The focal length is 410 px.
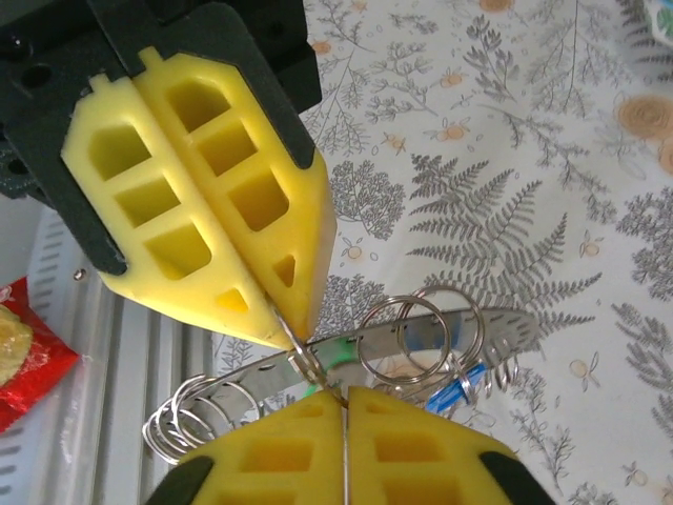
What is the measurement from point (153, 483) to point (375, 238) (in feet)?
0.647

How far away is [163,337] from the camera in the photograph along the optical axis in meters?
0.274

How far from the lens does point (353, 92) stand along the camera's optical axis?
0.349 m

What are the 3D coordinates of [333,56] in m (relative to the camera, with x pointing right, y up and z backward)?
(-0.005, 0.181, -0.377)

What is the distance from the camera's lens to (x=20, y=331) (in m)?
0.262

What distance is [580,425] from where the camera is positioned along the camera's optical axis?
0.663 ft

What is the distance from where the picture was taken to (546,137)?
0.946ft

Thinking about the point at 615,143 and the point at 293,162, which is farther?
the point at 615,143

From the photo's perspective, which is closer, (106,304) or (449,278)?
(449,278)

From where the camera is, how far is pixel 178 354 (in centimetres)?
26.6

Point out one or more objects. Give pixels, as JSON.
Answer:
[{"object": "green key", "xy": [327, 368]}, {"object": "blue key", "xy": [460, 390]}, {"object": "keyring", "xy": [493, 327]}]

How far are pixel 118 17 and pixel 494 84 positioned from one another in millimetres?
303

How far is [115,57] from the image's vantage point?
86 millimetres

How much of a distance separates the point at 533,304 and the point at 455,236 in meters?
0.062

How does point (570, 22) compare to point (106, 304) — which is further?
point (570, 22)

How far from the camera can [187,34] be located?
0.085m

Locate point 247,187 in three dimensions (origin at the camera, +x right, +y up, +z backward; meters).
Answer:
(-0.019, 0.013, -0.086)

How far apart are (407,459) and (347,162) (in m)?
0.262
